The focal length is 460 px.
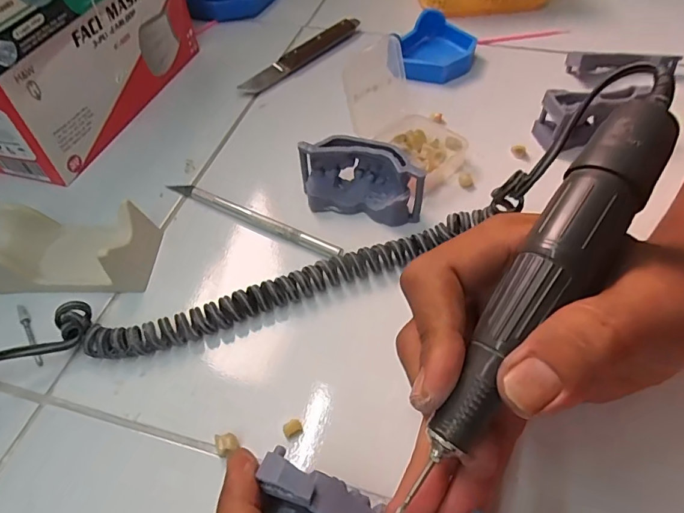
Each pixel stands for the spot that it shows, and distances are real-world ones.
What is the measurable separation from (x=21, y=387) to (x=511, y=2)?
1.681 ft

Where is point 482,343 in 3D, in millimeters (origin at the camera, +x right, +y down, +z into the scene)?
(48, 30, 160)

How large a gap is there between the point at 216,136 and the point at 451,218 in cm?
35.7

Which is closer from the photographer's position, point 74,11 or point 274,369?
point 274,369

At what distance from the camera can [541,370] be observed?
0.14 m

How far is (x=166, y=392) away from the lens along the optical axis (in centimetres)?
23.4

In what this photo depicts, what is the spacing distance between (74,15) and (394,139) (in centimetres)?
22.6

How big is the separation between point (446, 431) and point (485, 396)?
0.02 metres

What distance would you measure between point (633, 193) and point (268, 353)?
0.18 m

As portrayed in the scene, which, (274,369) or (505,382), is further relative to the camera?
(274,369)

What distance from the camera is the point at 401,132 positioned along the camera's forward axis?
0.34 meters

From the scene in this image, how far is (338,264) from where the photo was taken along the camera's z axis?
263 millimetres

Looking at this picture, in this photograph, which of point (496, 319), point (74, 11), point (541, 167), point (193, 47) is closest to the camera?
point (496, 319)

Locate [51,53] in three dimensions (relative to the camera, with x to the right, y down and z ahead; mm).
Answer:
(-182, -128, 291)

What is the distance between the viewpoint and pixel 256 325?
0.25m

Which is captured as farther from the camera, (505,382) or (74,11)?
(74,11)

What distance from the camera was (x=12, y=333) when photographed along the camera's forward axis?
0.26 meters

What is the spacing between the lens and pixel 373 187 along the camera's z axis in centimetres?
29.8

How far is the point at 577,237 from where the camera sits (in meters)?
0.16

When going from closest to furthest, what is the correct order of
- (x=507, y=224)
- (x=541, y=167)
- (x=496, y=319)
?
1. (x=496, y=319)
2. (x=507, y=224)
3. (x=541, y=167)

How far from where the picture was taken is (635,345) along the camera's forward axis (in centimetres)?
14.1

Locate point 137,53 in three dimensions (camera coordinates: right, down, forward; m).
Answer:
(-0.159, -0.158, 0.359)

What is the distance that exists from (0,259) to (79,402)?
0.09 metres
